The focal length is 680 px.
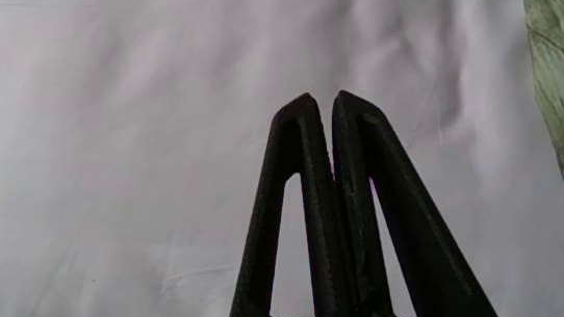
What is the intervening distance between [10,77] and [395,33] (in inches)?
8.78

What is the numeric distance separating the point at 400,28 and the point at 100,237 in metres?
0.21

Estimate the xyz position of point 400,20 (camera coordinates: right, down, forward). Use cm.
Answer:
(7.1, -8.4, 41.0)

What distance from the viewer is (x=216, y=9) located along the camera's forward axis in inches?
15.97

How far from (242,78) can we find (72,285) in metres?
0.15

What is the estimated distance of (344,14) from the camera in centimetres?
40.9

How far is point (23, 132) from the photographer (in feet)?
1.15

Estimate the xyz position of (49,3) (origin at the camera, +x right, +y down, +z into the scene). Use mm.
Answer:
(-140, -93, 399)

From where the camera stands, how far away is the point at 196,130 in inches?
14.28

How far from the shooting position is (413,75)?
0.39 metres

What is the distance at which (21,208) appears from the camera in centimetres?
32.3

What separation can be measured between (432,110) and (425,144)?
0.02 meters

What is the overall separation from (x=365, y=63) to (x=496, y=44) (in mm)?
81

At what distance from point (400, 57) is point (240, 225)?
14.0 centimetres

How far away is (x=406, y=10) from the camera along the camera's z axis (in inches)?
16.33

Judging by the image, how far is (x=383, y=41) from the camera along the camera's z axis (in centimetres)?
40.0

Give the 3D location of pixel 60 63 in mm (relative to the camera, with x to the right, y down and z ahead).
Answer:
(-126, -54, 378)

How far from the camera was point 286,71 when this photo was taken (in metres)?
0.38
